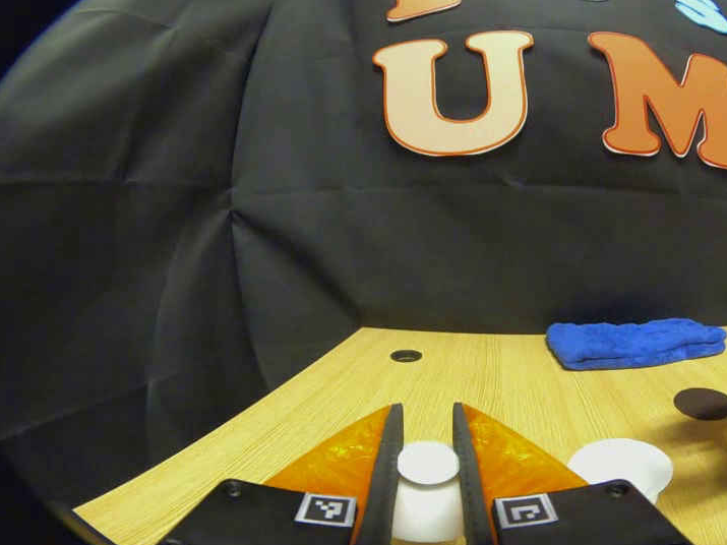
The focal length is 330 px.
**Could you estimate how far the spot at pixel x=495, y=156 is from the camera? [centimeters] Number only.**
52.1

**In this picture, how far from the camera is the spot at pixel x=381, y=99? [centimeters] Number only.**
57.8

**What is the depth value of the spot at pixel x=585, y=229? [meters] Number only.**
0.486

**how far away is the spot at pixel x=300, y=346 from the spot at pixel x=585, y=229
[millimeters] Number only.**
664

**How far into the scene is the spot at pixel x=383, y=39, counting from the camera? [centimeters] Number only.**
53.8

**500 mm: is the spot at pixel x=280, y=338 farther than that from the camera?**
Yes.

